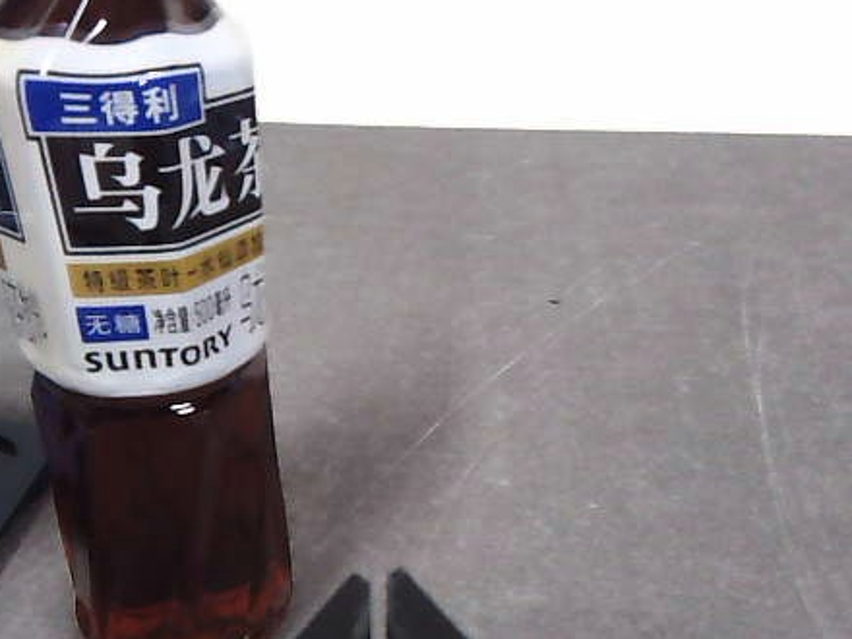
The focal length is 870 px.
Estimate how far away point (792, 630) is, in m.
0.264
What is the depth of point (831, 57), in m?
0.632
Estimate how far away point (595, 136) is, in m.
0.660
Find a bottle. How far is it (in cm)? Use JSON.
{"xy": [107, 86], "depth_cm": 15.8}
